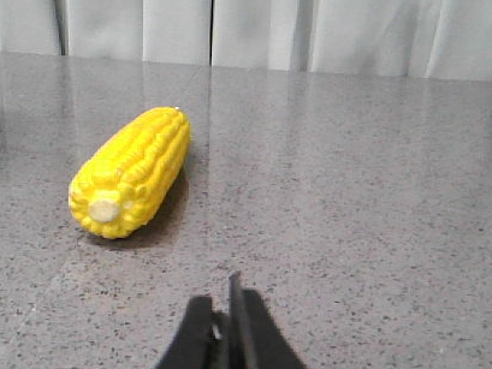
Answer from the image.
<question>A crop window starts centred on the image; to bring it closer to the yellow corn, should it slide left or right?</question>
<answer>Left</answer>
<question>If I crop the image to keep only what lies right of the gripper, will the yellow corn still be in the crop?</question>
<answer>No</answer>
